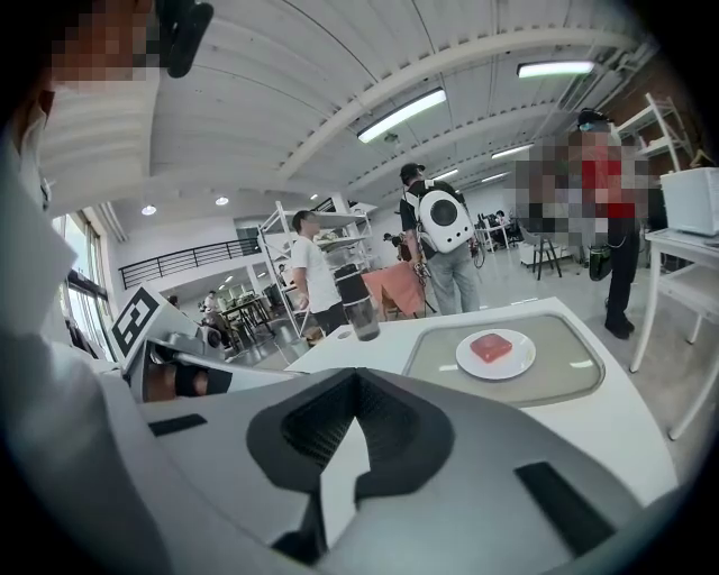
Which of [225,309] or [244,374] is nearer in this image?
[244,374]

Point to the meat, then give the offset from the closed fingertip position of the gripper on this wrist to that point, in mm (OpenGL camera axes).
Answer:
(493, 347), offset (261, -66, -150)

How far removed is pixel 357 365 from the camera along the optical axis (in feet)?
1.399

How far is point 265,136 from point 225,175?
2.809 feet

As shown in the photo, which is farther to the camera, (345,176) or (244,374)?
(345,176)

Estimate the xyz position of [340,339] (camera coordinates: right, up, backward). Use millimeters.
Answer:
(-65, -211, -623)

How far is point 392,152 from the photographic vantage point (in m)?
2.965

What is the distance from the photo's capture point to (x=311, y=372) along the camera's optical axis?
0.459 metres

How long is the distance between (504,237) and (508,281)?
9.515 feet

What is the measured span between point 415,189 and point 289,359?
2.237 meters

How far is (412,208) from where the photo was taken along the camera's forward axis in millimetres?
1243

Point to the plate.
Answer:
[520,363]

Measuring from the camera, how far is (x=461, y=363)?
0.287 m

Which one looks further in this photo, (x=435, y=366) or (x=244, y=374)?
(x=435, y=366)

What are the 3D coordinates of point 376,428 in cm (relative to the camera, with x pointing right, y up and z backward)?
(1.1, -8.7, -8.4)

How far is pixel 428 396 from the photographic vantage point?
70mm

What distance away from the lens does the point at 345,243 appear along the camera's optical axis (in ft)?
9.324

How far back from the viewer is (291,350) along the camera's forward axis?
2.095 meters

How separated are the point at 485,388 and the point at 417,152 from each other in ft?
13.554
